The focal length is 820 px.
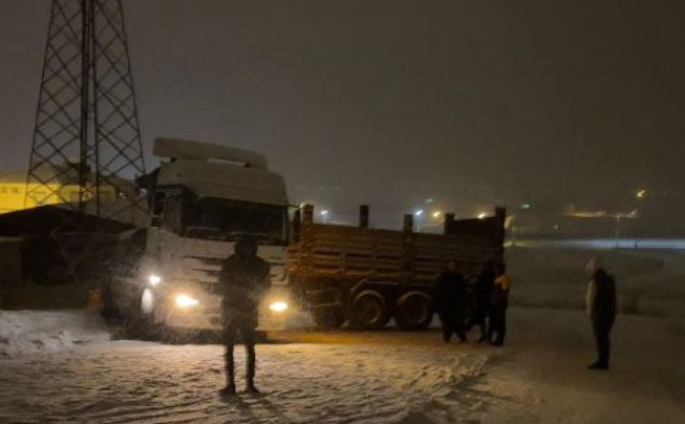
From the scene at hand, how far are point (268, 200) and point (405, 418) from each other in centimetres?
909

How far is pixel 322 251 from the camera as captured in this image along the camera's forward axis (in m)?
19.3

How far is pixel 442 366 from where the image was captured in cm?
1264

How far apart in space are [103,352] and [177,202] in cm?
405

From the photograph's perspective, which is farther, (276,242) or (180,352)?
(276,242)

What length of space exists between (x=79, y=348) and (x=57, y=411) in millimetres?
5410

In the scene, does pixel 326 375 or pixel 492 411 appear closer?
pixel 492 411

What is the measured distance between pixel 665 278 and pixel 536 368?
97.1 feet

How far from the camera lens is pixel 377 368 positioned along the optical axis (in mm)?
12030

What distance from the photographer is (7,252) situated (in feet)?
66.7

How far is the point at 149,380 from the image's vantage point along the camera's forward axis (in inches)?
394

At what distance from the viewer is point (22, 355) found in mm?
12004

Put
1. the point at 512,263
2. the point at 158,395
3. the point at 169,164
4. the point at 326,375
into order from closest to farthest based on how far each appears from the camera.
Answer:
1. the point at 158,395
2. the point at 326,375
3. the point at 169,164
4. the point at 512,263

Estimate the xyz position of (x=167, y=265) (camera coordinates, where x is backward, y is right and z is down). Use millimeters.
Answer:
(-15381, -3295, 999)

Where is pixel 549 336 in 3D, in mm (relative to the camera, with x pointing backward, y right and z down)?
(-18962, 4793, 2887)

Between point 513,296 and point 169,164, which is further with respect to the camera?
point 513,296

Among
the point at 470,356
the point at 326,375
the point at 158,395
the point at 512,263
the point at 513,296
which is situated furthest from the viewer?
the point at 512,263

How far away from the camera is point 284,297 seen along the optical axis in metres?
16.3

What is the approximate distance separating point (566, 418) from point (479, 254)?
524 inches

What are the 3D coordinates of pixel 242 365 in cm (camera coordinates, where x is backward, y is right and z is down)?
(-1175, -144, 222)

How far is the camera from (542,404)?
9.93 metres

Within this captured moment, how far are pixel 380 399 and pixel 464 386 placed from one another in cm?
185

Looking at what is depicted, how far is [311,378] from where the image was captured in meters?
10.8
